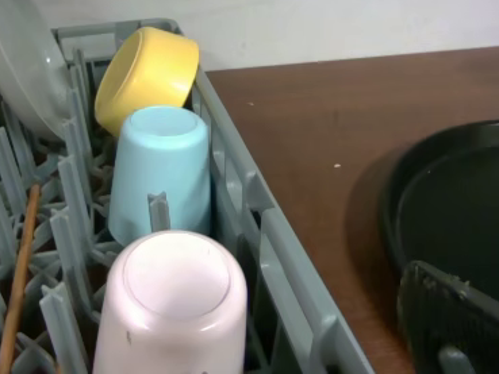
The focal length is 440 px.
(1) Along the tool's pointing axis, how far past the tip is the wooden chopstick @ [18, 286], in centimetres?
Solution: 14cm
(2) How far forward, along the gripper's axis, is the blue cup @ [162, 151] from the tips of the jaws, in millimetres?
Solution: 167mm
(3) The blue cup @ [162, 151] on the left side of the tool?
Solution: Yep
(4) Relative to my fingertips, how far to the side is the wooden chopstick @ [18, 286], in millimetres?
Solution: 109mm to the left
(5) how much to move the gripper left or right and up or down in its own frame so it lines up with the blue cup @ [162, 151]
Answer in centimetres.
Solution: 2cm to the left, then 6cm down
